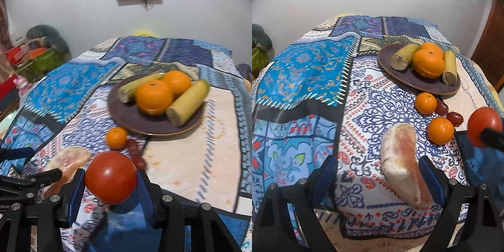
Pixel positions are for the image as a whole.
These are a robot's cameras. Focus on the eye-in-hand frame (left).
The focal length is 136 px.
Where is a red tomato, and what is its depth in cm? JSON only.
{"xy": [110, 177], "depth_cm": 10.5}
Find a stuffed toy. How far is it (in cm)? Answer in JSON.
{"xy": [21, 83], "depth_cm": 75.3}
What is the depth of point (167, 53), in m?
0.41
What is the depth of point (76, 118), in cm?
28.2
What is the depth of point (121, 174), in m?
0.11
